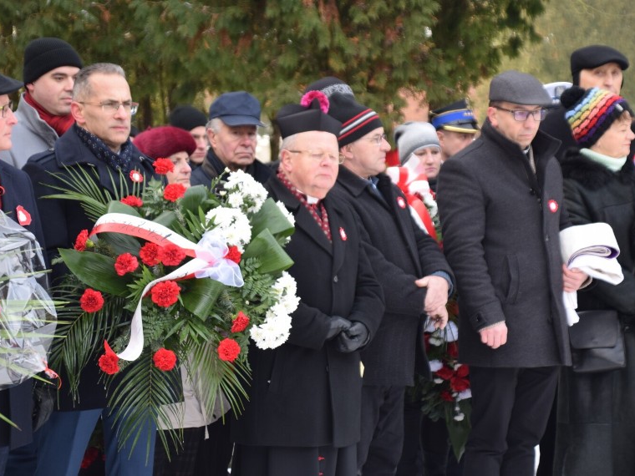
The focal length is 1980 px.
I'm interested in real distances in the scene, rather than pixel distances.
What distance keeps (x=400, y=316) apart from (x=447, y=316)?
277 millimetres

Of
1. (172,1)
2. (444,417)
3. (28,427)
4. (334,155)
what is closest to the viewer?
(28,427)

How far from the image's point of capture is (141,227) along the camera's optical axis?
25.7 feet

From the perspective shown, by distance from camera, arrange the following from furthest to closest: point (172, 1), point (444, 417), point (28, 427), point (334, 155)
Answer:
point (172, 1)
point (444, 417)
point (334, 155)
point (28, 427)

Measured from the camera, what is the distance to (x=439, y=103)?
17491 mm

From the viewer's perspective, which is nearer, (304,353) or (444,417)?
(304,353)

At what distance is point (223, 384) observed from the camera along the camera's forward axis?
26.7ft

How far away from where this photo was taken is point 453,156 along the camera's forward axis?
1047 centimetres

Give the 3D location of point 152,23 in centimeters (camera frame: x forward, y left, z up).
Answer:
(1713, 143, 186)

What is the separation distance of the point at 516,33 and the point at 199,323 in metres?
11.8

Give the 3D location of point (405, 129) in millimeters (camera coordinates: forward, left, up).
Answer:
(13285, -591, 726)

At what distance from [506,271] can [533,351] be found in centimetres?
43

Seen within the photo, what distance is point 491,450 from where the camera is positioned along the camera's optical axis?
1026 cm

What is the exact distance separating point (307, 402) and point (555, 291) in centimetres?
201

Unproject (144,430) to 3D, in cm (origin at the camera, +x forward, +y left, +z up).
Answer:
(904, 79, -88)

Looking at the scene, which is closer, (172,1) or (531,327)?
(531,327)

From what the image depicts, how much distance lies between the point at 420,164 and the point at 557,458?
2404mm

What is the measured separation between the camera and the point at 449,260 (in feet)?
33.6

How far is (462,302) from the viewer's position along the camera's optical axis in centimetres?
1032

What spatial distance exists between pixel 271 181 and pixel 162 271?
5.01 ft

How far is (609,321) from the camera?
35.4 feet

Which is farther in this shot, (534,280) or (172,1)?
(172,1)

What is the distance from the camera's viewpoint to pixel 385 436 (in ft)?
33.3
